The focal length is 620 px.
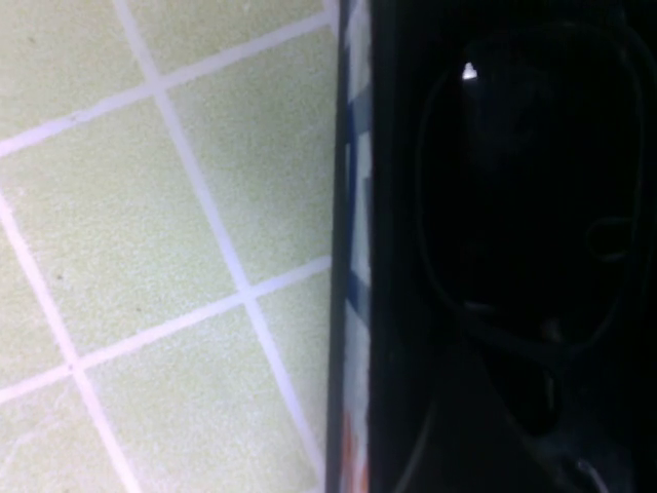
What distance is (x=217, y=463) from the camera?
0.468 ft

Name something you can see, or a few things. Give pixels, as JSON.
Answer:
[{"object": "lens", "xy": [513, 186]}]

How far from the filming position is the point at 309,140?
0.446 feet

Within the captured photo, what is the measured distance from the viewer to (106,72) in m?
0.132

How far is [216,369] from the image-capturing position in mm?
140

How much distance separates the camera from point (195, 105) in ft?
0.439

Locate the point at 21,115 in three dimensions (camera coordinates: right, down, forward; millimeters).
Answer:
(-64, -30, 132)

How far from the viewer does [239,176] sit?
136 millimetres

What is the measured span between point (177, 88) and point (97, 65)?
0.056 ft

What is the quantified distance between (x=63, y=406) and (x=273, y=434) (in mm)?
47

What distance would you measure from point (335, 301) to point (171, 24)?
0.226 feet

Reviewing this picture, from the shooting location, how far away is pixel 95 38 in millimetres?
131

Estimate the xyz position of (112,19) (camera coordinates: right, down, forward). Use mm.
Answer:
(-45, -50, 131)

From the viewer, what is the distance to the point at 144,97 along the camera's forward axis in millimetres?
133
